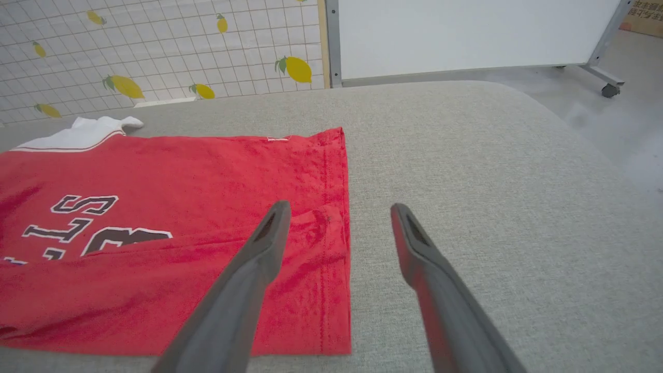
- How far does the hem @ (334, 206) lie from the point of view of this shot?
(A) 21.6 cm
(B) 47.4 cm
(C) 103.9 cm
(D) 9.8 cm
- (A) 21.6 cm
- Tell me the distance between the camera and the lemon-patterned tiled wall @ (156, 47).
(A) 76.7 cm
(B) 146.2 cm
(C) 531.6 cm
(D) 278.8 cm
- (A) 76.7 cm
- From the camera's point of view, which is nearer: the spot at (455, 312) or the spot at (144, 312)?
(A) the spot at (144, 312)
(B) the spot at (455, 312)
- (B) the spot at (455, 312)
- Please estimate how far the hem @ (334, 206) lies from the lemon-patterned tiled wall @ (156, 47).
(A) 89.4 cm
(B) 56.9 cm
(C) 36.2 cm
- (A) 89.4 cm
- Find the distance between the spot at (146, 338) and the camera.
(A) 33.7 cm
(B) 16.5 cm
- (B) 16.5 cm
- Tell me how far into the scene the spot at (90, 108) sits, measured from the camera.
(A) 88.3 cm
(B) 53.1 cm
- (A) 88.3 cm
